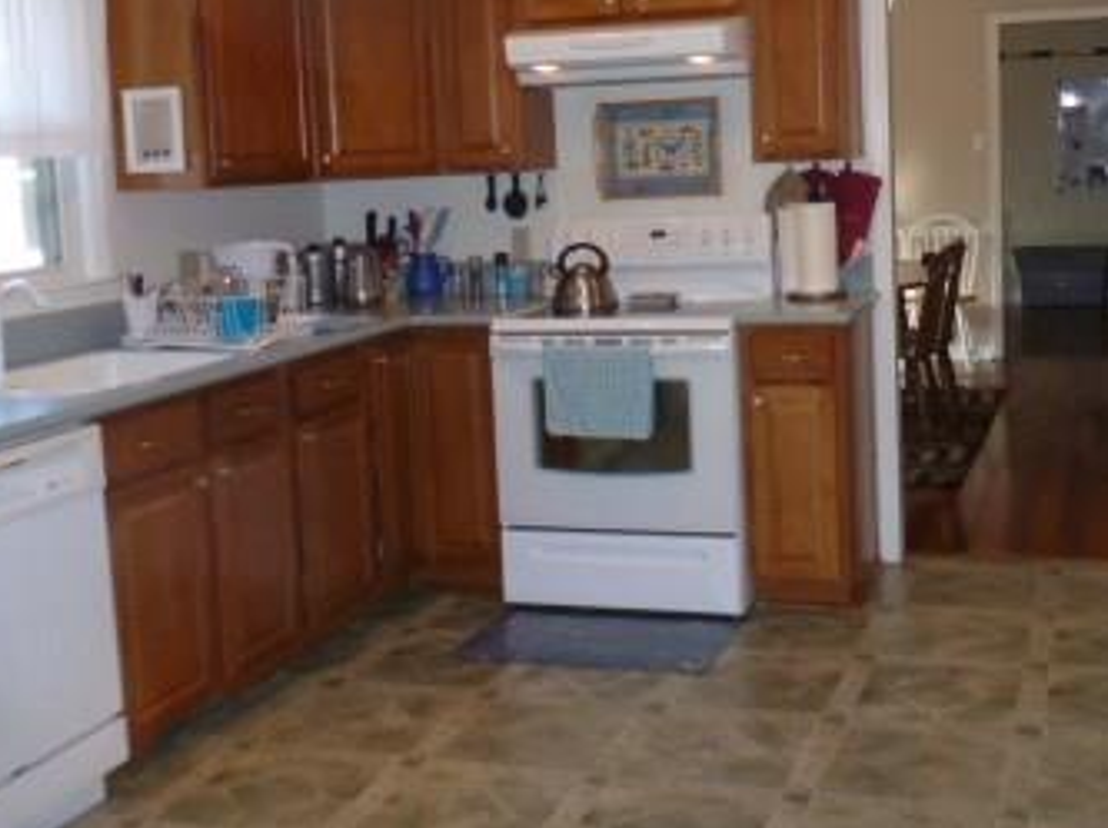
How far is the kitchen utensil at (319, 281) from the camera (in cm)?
497.0
